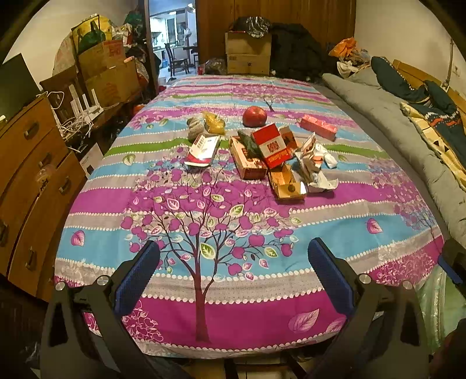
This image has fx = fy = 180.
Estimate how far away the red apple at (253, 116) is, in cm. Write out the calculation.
True size ≈ 7.9 cm
Endpoints: (242, 116), (267, 116)
Size in the image = 267 - 242 = 25 px
Depth = focal length × true size / size in the image = 180 × 7.9 / 25 = 56.9 cm
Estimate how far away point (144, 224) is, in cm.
28.6
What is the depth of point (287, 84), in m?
1.02
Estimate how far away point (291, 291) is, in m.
0.21
